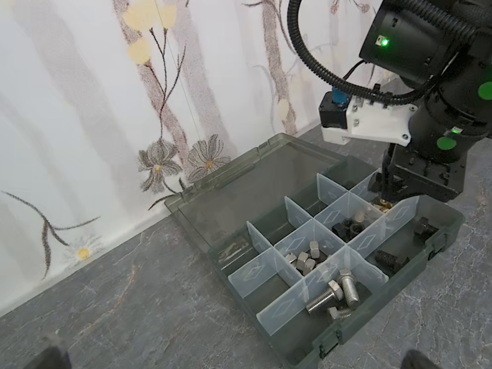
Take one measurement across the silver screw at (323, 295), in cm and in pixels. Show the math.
True size ≈ 4.8 cm
Endpoints: (305, 304), (340, 287)
Apparent size = √((340 − 305)² + (304 − 287)²) = 39 px
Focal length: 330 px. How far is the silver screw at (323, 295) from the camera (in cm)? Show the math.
Depth = focal length × true size ÷ apparent size = 330 × 4.8 ÷ 39 = 40.6 cm
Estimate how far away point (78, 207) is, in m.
0.574
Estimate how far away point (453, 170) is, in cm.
30.7
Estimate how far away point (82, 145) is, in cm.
54.0
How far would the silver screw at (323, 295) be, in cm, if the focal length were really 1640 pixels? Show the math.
Depth = focal length × true size ÷ apparent size = 1640 × 4.8 ÷ 39 = 201.8 cm
